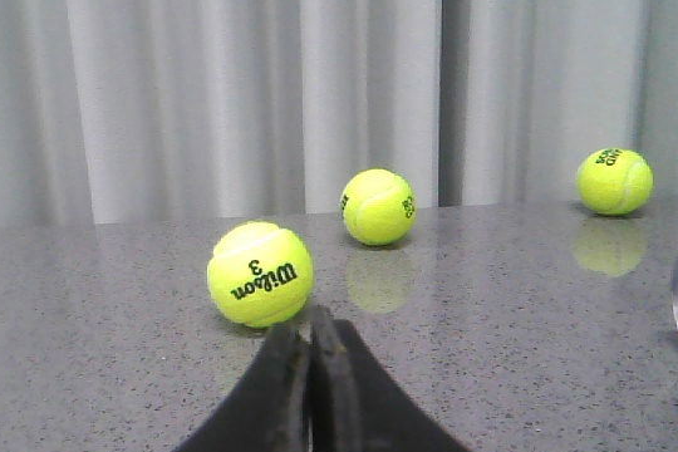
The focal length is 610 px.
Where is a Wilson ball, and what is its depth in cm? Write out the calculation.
Pixel: (259, 273)
Endpoints: (210, 292), (310, 254)
Span in pixels = √((310 - 210)² + (292 - 254)²) = 107 px
Physical span ≈ 6.7 cm
Distance from the camera = focal length × physical span / span in pixels = 610 × 6.7 / 107 = 38.2 cm
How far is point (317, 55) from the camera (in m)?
0.64
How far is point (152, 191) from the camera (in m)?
0.69
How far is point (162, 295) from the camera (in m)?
0.47
